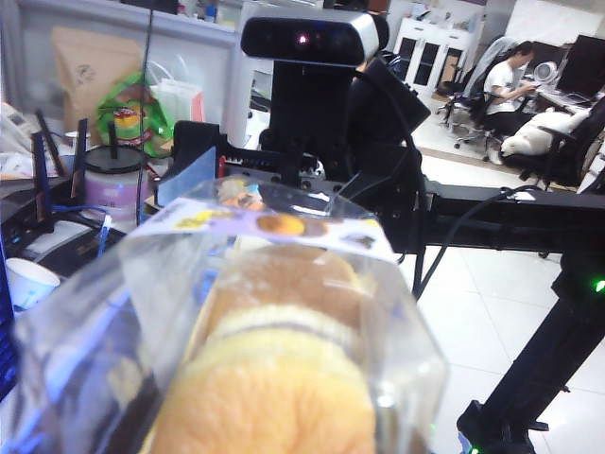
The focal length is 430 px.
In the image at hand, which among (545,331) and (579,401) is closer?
(545,331)

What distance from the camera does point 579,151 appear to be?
3144 millimetres

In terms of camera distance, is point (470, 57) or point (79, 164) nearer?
point (79, 164)

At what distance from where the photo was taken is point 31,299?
612 millimetres

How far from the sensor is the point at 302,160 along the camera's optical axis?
0.257 metres

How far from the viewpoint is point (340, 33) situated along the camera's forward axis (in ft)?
0.722

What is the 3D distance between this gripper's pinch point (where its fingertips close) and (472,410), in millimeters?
547

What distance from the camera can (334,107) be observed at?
24.9 cm

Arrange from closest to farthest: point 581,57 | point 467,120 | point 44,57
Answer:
point 44,57 < point 581,57 < point 467,120

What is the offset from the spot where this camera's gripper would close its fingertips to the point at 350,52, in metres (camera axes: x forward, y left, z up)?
(0.128, -0.030, 0.129)

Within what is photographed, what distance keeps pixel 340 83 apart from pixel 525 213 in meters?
0.217

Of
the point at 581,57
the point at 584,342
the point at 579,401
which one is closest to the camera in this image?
the point at 584,342

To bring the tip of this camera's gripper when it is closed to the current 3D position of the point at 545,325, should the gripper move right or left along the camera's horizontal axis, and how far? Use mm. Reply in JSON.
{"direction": "right", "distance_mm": 264}

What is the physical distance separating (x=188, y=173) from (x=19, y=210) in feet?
2.102

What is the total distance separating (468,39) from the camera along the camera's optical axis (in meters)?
5.117

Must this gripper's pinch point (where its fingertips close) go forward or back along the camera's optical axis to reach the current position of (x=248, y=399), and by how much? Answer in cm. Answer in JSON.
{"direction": "back", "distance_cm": 3.3}

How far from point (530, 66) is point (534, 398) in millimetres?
4841

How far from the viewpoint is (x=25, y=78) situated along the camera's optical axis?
1162 millimetres

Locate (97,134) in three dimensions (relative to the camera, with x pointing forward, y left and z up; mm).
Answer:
(1015, 500, 220)

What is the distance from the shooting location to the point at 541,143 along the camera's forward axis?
3.501 metres

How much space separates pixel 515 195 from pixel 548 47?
487.7 cm

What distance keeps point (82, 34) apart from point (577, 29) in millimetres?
4830

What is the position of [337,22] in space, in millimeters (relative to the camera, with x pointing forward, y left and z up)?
(218, -13, 104)

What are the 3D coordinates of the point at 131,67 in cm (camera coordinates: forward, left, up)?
(102.4, 42.4, 38.1)

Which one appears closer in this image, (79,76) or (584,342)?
(584,342)

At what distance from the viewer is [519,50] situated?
4.349 meters

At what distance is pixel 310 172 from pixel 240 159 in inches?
1.87
